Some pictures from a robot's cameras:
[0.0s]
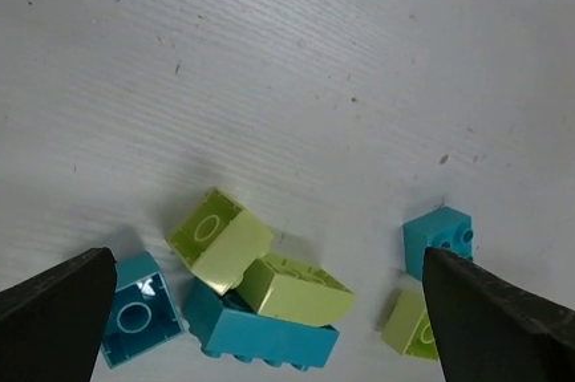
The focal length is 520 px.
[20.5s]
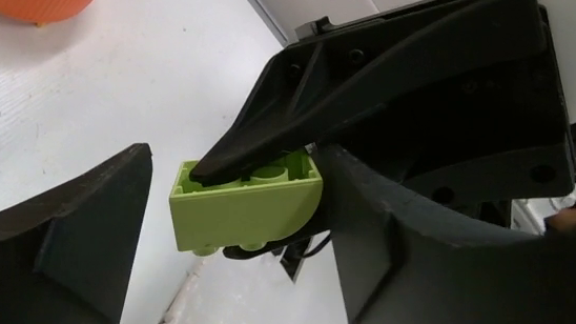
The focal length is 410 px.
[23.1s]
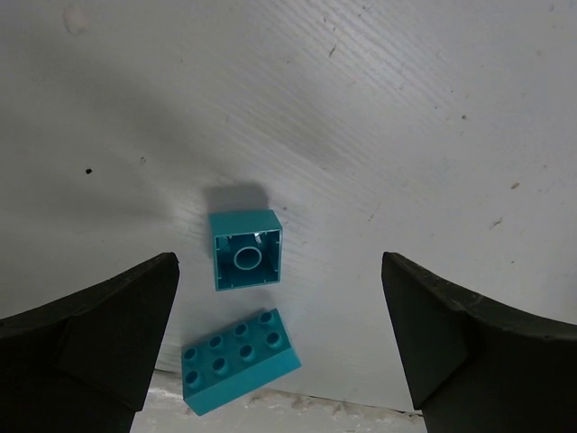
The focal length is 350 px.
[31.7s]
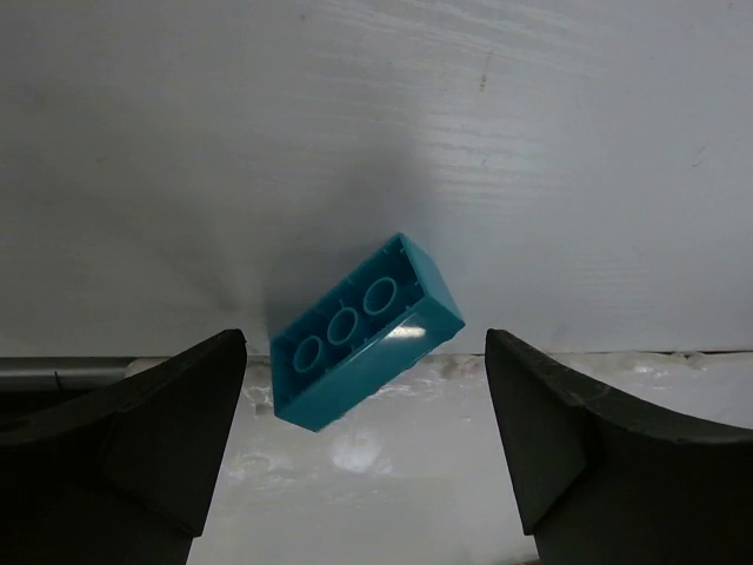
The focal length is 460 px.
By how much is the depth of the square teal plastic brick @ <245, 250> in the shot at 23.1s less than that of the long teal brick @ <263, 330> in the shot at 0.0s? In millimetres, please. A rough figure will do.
48 millimeters
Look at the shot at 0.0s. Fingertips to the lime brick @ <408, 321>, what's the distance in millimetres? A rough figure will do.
Approximately 158 millimeters
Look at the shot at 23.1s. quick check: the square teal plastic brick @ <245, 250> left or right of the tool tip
Left
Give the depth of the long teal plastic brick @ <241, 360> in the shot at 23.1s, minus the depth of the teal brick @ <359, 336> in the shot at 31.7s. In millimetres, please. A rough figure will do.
62 millimeters
